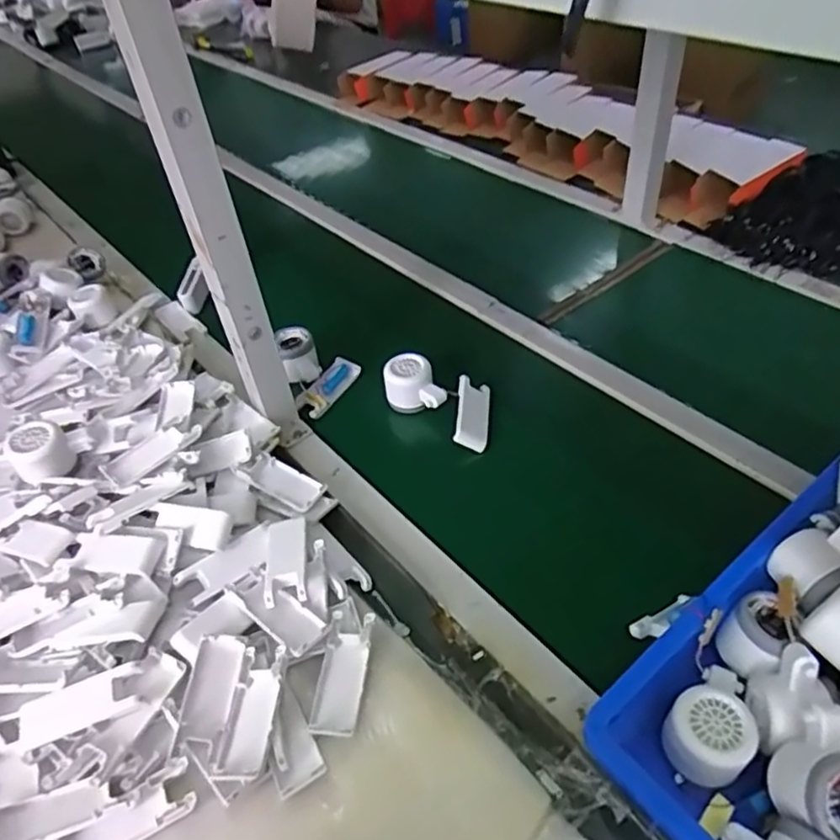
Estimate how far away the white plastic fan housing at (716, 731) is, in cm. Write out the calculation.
Edge pixels: (708, 684), (708, 788)
Physical span ≈ 7.6 cm
Span in pixels = 788 - 684 = 104 px
Focal length ≈ 660 px
Depth = focal length · physical span / span in pixels = 660 · 7.6 / 104 = 48.2 cm
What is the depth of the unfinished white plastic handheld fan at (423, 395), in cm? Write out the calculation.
Edge pixels: (382, 371), (489, 424)
Physical span ≈ 14.6 cm
Span in pixels = √((489 - 382)² + (424 - 371)²) = 119 px
Depth = focal length · physical span / span in pixels = 660 · 14.6 / 119 = 81.0 cm
